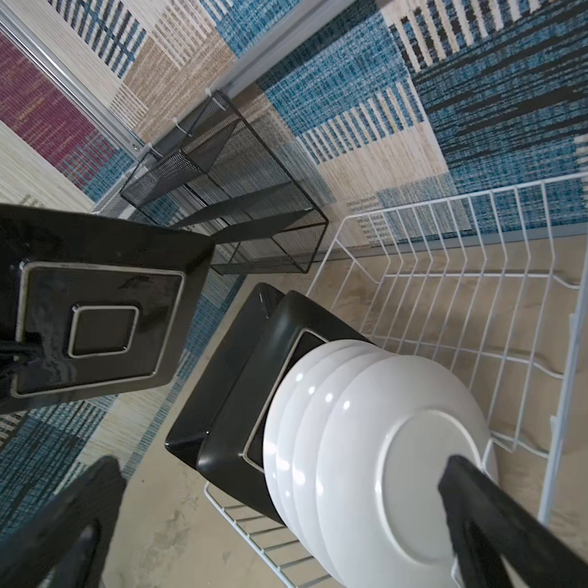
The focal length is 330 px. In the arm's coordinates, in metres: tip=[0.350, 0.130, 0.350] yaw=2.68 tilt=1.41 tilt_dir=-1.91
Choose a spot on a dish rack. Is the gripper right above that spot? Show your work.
Dish rack: pixel (479, 315)
Spot straight below the gripper: below the image
Error right in the image: about 0.090 m
Error up in the image: about 0.285 m
Image right, in the arm's axes = (cos(yaw), sin(yaw)) = (cos(2.68), sin(2.68)) = (-0.895, 0.445)
Image up, in the arm's axes = (-sin(yaw), cos(yaw)) = (-0.445, -0.895)
Move = error right * image right + error up * image up = 0.090 * (-0.895, 0.445) + 0.285 * (-0.445, -0.895) = (-0.207, -0.215) m
New position = tip + move = (0.350, 0.130) + (-0.207, -0.215) = (0.143, -0.085) m
Length of the move = sqrt((-0.207)^2 + (-0.215)^2) = 0.298 m
Lined up (within 0.02 m)? 0.298 >= 0.02, so no
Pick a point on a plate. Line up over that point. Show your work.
Plate: pixel (407, 417)
Spot straight below the gripper: below the image
Error right in the image: about -0.007 m
Error up in the image: about 0.111 m
Image right, in the arm's axes = (cos(yaw), sin(yaw)) = (cos(2.68), sin(2.68)) = (-0.895, 0.445)
Image up, in the arm's axes = (-sin(yaw), cos(yaw)) = (-0.445, -0.895)
Move = error right * image right + error up * image up = -0.007 * (-0.895, 0.445) + 0.111 * (-0.445, -0.895) = (-0.043, -0.102) m
New position = tip + move = (0.350, 0.130) + (-0.043, -0.102) = (0.307, 0.028) m
Length of the move = sqrt((-0.043)^2 + (-0.102)^2) = 0.111 m
Lined up already (within 0.02 m)? 0.111 >= 0.02, so no
